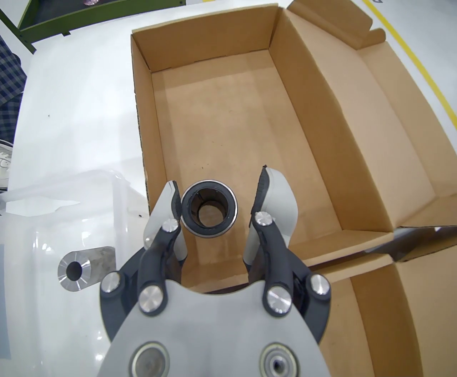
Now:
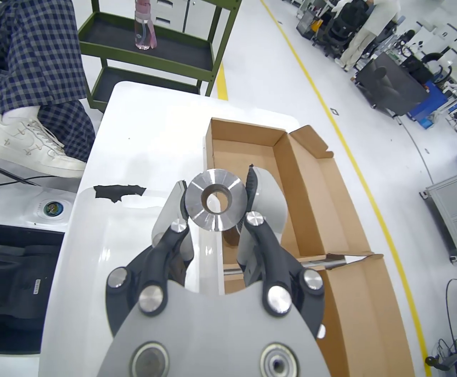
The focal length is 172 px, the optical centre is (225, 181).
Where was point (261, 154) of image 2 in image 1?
[247, 68]
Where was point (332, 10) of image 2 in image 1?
out of view
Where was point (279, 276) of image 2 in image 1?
on the gripper
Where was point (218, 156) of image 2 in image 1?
[171, 97]
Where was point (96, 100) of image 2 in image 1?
hidden
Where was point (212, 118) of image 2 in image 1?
[133, 32]
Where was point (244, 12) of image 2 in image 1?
out of view
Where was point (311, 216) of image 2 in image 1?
[357, 155]
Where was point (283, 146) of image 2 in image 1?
[284, 38]
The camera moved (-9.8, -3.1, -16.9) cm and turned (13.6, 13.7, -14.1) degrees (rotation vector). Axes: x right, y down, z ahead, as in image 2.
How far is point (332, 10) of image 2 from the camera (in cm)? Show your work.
Same point in image 1: out of view, so can't triangulate
Depth: about 254.9 cm
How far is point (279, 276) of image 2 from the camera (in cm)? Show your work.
Same point in image 1: it moves with the camera, so can't triangulate
Depth: about 6.5 cm
